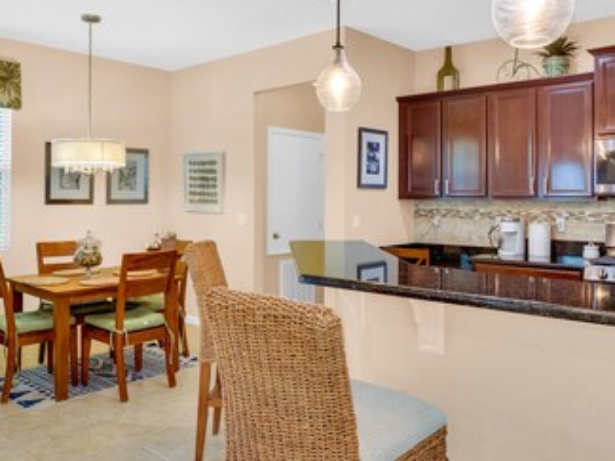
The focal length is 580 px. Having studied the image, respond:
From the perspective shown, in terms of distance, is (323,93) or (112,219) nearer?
(323,93)

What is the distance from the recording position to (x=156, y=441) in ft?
10.4

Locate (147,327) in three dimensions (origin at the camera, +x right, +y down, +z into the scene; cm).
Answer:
(-108, 64, 390)

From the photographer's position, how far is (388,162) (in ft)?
16.8

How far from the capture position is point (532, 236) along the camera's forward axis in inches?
183

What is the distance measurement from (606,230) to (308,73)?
2.63 m

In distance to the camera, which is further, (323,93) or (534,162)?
(534,162)

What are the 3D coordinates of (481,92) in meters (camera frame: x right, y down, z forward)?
(1.43, -1.15, 4.72)

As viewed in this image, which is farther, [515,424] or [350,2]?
[350,2]

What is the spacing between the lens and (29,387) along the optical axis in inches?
154

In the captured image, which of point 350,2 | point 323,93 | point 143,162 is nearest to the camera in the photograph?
point 323,93

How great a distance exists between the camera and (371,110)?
16.0 ft

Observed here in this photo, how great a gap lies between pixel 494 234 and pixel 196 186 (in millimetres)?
2914

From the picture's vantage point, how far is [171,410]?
360 centimetres

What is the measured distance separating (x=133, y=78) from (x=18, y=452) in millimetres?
3844

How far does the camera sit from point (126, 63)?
5649mm

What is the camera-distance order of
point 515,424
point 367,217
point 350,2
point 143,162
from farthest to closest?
1. point 143,162
2. point 367,217
3. point 350,2
4. point 515,424

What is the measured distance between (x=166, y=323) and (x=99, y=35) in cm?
254

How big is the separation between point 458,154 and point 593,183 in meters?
1.09

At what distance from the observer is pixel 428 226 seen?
5.51m

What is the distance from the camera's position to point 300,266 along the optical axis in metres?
2.08

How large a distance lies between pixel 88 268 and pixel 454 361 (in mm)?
3187

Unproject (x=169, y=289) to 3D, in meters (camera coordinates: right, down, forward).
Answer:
(-0.96, 0.40, 4.00)
